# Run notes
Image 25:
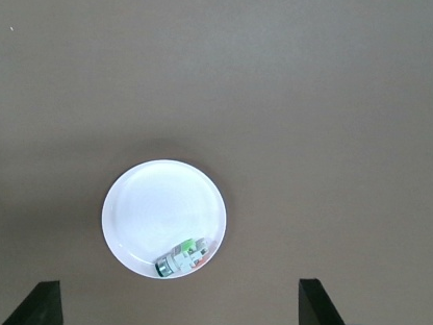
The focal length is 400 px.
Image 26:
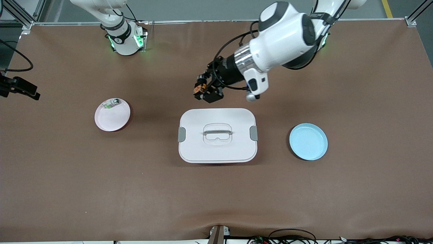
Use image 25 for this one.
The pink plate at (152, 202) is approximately 18.6 centimetres in width.
